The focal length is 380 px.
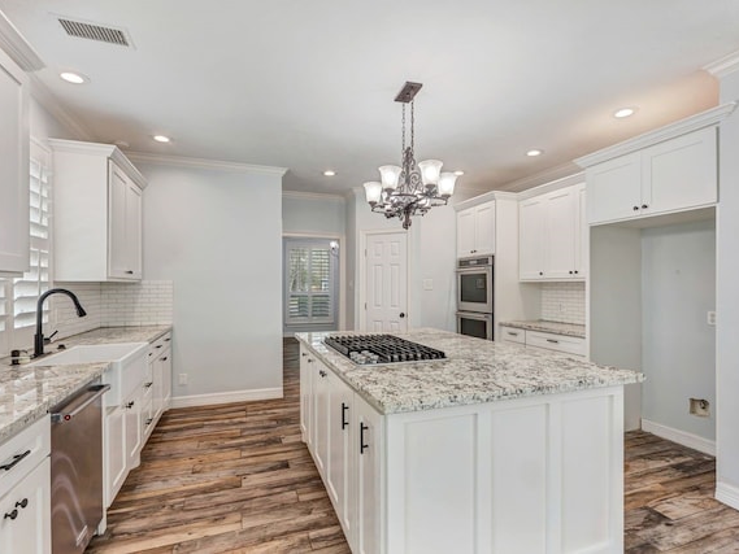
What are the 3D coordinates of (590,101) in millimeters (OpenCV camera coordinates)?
(1623, -1289, 2818)

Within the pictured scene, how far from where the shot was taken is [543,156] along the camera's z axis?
4052mm

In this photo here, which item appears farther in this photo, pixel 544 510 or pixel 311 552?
pixel 311 552

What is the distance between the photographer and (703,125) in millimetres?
2415

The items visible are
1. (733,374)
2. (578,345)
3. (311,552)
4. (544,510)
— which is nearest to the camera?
(544,510)

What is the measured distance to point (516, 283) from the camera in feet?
14.6

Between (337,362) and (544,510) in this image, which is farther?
(337,362)

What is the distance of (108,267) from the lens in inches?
116

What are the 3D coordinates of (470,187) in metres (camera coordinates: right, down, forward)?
(1.41, -1.25, 5.34)

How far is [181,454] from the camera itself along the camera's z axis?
2986 mm

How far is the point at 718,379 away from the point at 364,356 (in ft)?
7.28

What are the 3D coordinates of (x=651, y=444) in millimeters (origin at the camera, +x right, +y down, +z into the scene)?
(2337, 1391, 3178)

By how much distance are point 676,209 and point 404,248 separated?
298 cm

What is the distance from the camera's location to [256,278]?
4373 mm

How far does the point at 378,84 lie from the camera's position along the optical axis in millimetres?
2559

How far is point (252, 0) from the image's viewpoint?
179 centimetres

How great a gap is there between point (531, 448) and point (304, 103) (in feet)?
8.55

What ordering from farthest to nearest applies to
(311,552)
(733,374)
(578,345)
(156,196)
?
(156,196)
(578,345)
(733,374)
(311,552)

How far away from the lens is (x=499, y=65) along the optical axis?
2.34 m

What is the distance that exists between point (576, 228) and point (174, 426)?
4.21 metres

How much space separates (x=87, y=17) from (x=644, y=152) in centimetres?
356

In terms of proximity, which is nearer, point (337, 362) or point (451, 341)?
point (337, 362)

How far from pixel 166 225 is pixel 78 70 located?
1842 mm
